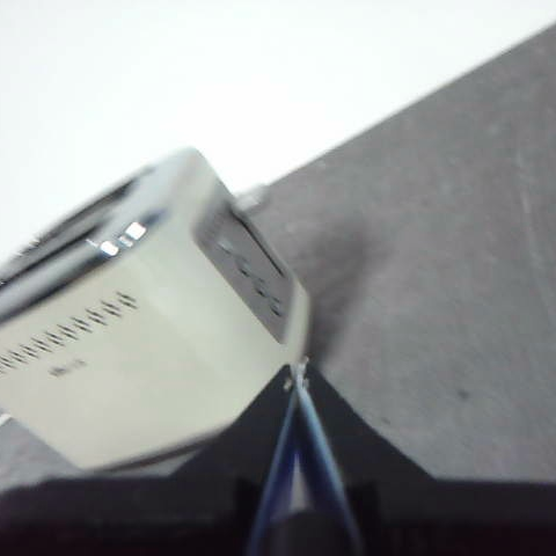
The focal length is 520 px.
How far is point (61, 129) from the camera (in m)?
0.801
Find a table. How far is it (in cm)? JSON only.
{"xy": [497, 266], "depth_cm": 38.5}
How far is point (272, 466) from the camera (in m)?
0.084
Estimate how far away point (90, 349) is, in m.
0.350
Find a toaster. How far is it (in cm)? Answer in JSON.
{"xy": [138, 348], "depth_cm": 34.7}
